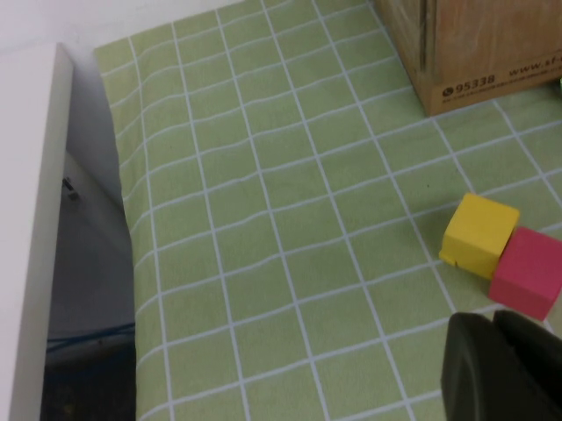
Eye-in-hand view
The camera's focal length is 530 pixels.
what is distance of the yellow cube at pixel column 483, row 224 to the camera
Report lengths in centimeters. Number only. 33.4
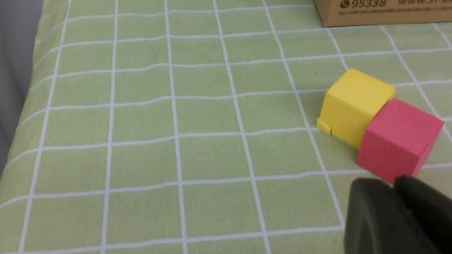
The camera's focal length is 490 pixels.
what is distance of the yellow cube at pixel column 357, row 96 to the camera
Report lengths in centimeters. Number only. 33.8
